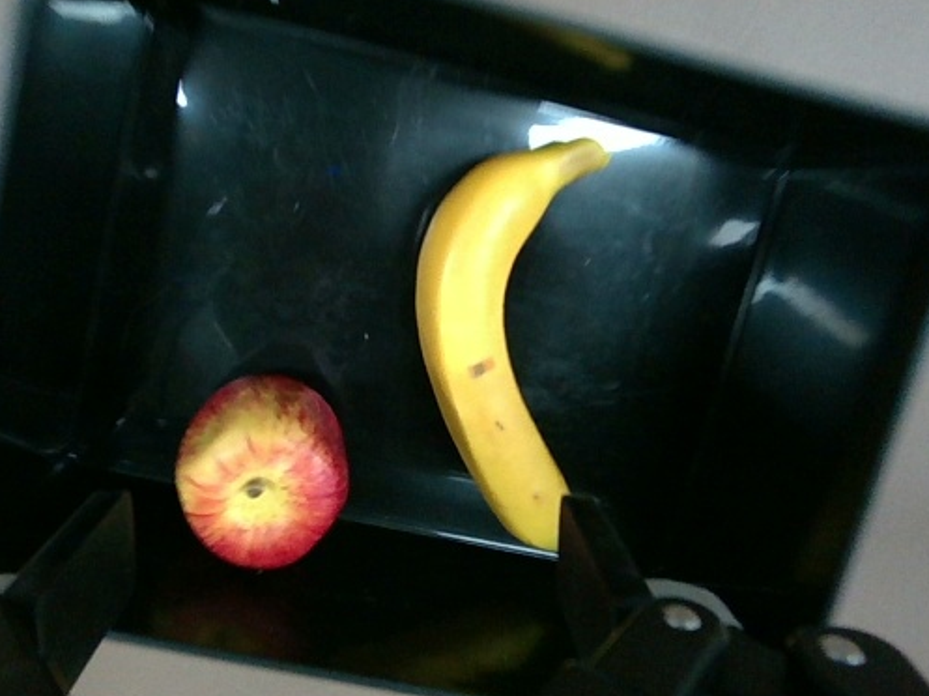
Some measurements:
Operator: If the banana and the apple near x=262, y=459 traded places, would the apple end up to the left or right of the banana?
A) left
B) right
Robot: B) right
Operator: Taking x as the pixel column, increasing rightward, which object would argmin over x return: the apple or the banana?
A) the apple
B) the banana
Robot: A) the apple
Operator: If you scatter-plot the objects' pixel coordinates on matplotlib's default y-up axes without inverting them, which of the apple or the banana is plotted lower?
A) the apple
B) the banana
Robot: B) the banana
